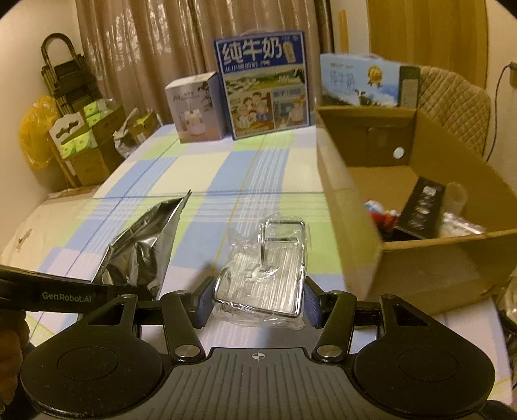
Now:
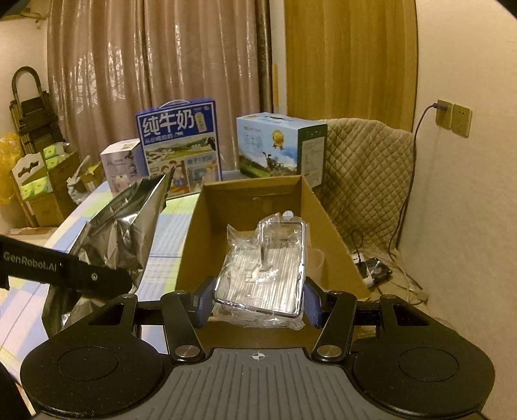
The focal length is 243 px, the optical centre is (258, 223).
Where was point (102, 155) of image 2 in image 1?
[167, 90]
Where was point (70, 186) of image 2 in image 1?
[117, 140]
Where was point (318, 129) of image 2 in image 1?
[414, 70]
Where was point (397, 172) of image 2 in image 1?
[475, 128]
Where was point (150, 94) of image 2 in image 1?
[200, 45]
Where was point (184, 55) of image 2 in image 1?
[234, 5]
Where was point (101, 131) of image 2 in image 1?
[146, 84]
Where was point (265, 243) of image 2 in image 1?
moved
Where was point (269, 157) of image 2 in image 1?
[362, 95]
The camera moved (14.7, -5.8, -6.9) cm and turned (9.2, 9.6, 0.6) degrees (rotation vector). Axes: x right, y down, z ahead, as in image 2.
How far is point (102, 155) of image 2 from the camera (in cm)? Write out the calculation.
Same point in image 1: (167, 90)
Lens distortion: too large to triangulate
Estimated depth ≈ 62.9 cm
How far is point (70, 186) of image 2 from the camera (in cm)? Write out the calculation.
Same point in image 1: (117, 140)
Lens distortion: too large to triangulate
Estimated depth ≈ 109.4 cm
